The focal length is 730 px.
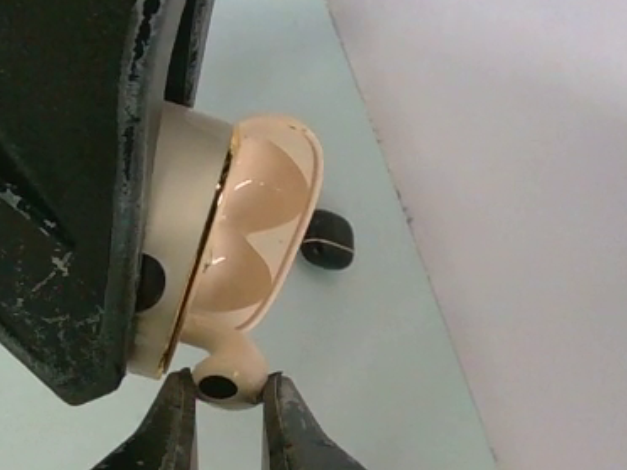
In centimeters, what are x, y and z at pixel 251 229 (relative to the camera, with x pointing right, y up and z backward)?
(-1.2, 0.1, -14.2)

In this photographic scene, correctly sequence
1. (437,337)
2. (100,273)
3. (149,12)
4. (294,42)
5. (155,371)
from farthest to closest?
(437,337) > (294,42) > (155,371) > (100,273) > (149,12)

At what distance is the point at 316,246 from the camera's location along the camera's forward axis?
56.3 centimetres

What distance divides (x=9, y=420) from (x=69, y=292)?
0.289 meters

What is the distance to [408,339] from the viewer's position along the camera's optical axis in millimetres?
663

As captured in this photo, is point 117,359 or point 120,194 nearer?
point 120,194

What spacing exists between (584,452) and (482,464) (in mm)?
93

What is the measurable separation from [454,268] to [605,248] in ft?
0.444

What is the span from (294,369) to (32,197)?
1.470ft

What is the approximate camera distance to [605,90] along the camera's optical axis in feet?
1.954

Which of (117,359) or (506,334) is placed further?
(506,334)

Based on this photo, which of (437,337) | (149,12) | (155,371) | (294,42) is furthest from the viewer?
(437,337)

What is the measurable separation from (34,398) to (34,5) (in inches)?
13.03

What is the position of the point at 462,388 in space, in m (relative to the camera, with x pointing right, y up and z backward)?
(0.144, -0.151, -0.718)

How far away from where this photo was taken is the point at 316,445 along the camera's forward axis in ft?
0.327

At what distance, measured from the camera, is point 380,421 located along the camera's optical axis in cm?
60.6

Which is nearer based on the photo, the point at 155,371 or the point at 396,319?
the point at 155,371

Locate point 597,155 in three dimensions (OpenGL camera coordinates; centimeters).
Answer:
(22.4, 6.1, -61.4)

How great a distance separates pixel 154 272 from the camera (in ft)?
0.400

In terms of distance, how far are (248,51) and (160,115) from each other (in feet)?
1.565

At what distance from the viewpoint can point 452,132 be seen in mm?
669

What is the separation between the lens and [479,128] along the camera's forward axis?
65.4 centimetres

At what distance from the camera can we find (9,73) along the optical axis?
9.5 cm
